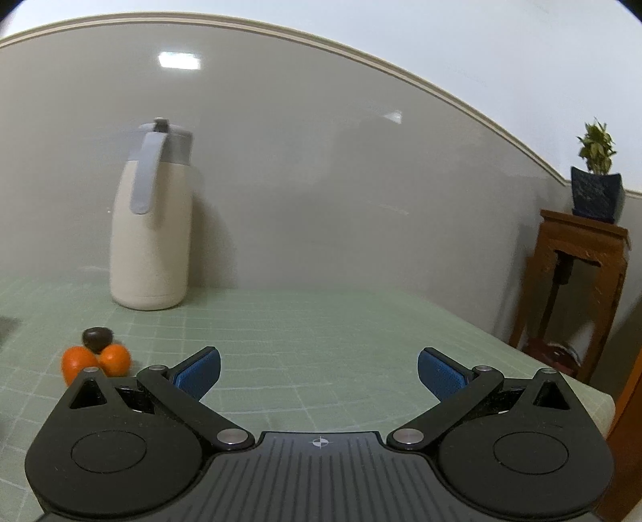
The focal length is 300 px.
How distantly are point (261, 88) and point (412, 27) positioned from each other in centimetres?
47.9

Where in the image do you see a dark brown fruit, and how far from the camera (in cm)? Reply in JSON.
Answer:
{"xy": [96, 336], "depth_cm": 24.0}

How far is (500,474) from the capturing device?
1.55 inches

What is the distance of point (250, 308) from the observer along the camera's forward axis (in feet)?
1.539

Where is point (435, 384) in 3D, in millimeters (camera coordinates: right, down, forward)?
(46, 43, 108)

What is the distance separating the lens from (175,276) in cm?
40.0

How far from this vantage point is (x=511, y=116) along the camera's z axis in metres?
0.753

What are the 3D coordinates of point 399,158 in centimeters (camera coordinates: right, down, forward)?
(17.8, -26.3, 62.5)

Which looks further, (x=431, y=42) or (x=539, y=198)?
(x=539, y=198)

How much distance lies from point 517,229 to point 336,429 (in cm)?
94.5

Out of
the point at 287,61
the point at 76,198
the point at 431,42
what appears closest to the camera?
the point at 76,198

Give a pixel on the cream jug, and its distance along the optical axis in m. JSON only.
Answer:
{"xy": [151, 237], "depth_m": 0.351}

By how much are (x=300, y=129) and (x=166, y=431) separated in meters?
0.577

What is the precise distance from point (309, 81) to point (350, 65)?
0.107m

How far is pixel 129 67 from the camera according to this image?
37.9 cm

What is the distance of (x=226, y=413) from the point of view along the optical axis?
0.224 meters

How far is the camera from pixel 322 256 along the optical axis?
61.5cm

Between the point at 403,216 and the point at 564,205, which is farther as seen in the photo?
the point at 564,205

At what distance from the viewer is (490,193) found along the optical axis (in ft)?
2.492
